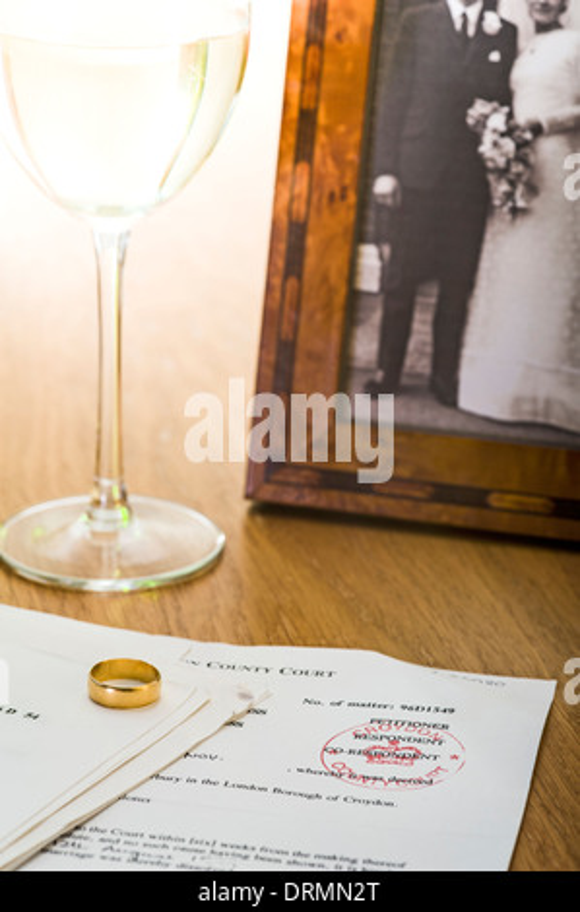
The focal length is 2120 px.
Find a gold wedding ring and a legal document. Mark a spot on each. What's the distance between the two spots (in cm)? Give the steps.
Gold wedding ring: at (125, 684), depth ≈ 63.2 cm
Legal document: at (330, 773), depth ≈ 60.0 cm
Gap across the image ≈ 6.5 cm
Depth gap = 63.2 − 60.0 = 3.2 cm
Distance = √(gap across the image² + depth gap²) = √(6.5² + 3.2²) = 7.2 cm
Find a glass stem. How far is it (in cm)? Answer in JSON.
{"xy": [109, 383], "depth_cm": 76.2}
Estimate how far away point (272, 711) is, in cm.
63.1
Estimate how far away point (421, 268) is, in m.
0.770
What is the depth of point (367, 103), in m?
0.757
